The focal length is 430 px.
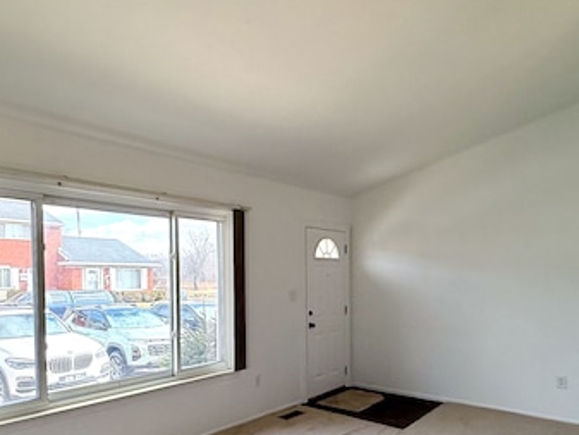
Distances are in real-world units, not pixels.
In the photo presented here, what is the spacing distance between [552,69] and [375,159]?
1538 millimetres

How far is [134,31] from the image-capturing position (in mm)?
2219

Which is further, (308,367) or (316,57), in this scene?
(308,367)

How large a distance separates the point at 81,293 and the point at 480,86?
333 centimetres

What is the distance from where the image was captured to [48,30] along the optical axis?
2.06 metres

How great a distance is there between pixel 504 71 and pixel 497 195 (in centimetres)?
168

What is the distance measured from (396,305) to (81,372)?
3745mm

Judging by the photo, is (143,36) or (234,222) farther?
(234,222)

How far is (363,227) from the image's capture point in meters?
5.72

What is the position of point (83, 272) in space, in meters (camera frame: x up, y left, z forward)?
(-0.41, 1.50, 2.94)

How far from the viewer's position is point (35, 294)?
2.60 meters

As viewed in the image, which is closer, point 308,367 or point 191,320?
point 191,320

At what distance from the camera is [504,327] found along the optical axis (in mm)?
4650

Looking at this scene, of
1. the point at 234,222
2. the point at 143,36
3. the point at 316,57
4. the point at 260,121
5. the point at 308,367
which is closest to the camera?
the point at 143,36

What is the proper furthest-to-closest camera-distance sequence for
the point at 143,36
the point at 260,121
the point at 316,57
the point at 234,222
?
the point at 234,222 > the point at 260,121 > the point at 316,57 > the point at 143,36

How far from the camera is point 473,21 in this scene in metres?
2.81

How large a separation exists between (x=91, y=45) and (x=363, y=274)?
166 inches

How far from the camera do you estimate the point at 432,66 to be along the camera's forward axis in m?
3.18

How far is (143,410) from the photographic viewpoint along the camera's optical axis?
303 cm

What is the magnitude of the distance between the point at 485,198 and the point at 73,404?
443 cm

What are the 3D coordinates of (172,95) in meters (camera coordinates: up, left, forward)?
(0.73, 0.76, 2.81)

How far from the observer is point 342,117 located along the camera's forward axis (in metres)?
3.66

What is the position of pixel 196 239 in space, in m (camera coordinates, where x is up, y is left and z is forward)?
(-0.23, 0.87, 3.91)
